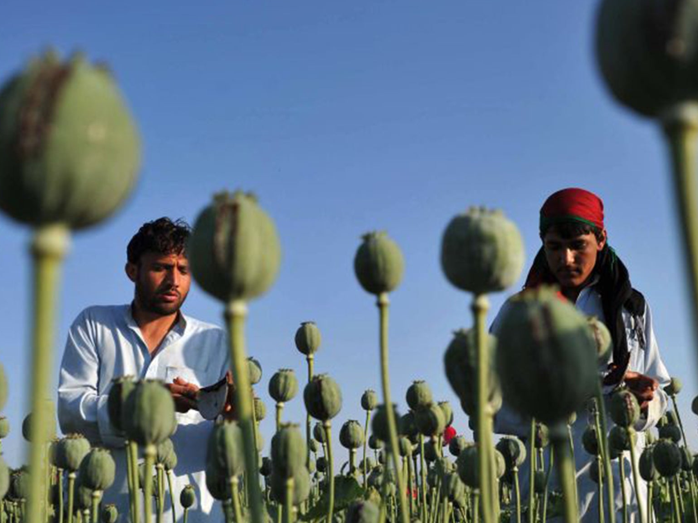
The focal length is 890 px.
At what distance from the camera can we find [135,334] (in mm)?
5276

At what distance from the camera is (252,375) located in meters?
4.81

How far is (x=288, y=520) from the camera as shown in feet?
6.16

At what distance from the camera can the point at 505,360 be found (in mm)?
1132

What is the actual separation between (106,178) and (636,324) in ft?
13.6

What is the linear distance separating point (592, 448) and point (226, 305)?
7.76 ft

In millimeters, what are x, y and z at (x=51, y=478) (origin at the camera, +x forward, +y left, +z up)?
(4158, 1362, -996)

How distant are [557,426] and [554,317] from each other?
139mm

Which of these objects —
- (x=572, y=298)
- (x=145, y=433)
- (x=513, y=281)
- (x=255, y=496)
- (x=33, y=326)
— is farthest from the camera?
(x=572, y=298)

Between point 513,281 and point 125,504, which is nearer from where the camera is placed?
point 513,281

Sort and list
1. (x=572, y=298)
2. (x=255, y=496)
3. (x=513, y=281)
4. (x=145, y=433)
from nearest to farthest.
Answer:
(x=255, y=496) < (x=513, y=281) < (x=145, y=433) < (x=572, y=298)

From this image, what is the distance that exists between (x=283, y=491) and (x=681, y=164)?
4.77 feet

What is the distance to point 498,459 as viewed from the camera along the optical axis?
3032mm

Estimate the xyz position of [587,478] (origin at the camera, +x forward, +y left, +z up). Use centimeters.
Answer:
(464, -125, -114)

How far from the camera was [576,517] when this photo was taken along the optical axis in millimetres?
1164

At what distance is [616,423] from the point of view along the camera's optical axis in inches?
112

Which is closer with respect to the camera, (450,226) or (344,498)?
(450,226)

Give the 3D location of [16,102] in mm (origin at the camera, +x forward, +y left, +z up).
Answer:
(869, 316, 152)

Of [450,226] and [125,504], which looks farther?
[125,504]

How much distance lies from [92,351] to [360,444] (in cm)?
168

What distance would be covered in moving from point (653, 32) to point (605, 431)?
1.54 meters

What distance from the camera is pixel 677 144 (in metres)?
0.83

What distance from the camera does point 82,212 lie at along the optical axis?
0.90 metres
